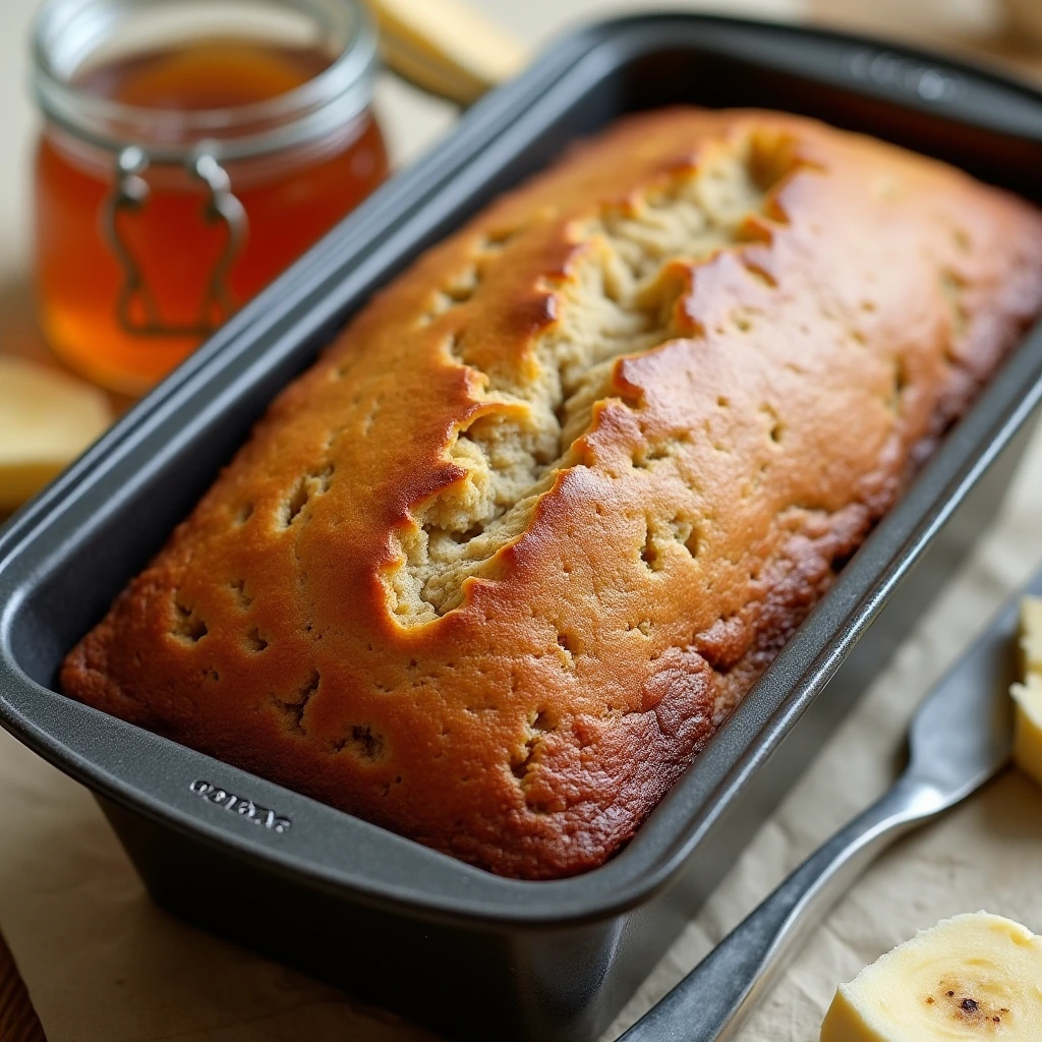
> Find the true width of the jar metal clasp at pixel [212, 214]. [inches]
1.2 in
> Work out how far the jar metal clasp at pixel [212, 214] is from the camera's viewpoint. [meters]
0.498 m
